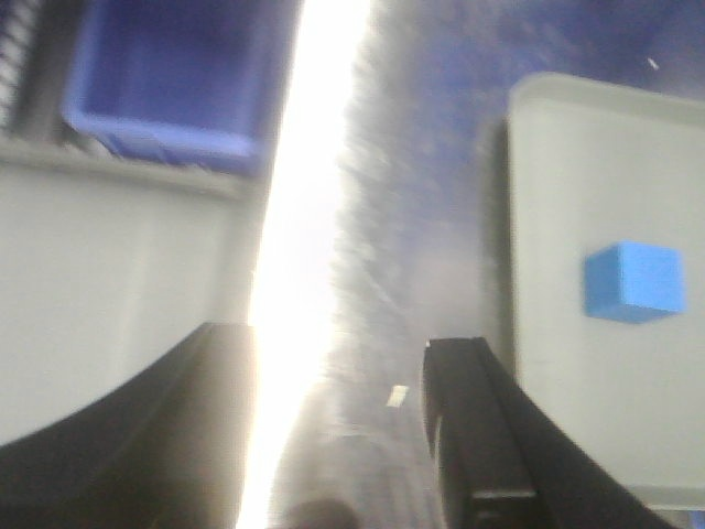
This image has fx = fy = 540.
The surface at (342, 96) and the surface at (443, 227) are 10 centimetres apart.
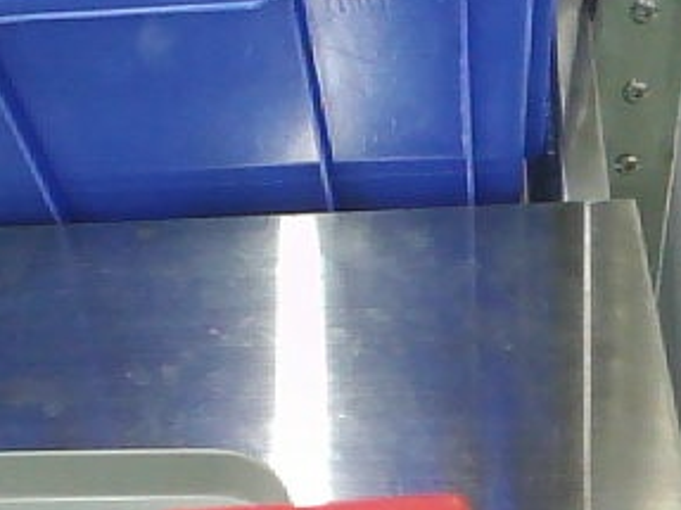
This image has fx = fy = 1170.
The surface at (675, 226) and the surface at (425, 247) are 41 centimetres apart.
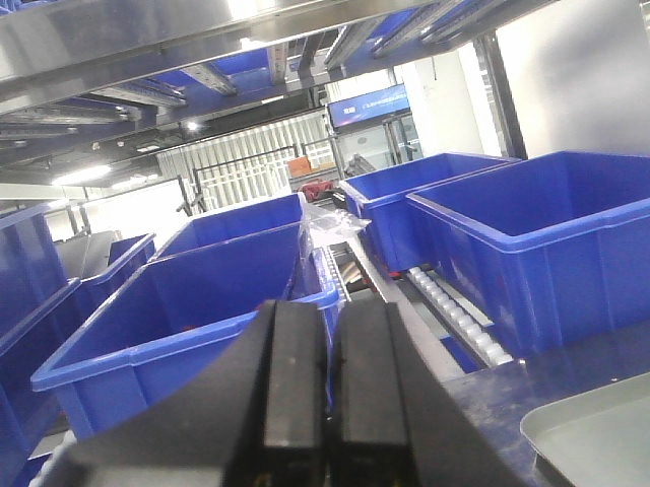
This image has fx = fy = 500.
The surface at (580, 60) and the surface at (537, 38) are 17 centimetres apart.
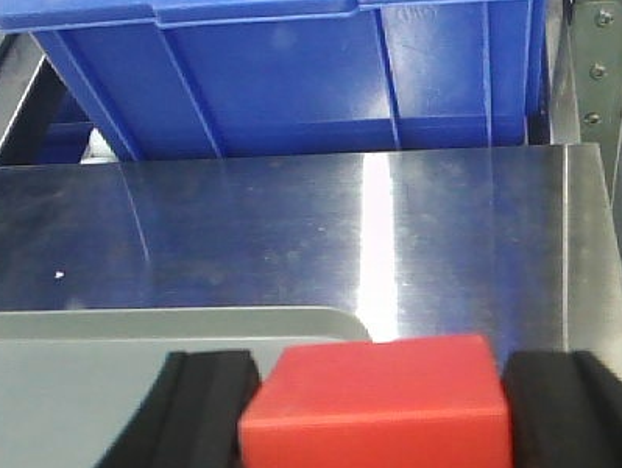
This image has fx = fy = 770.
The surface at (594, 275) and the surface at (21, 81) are 51 centimetres apart.
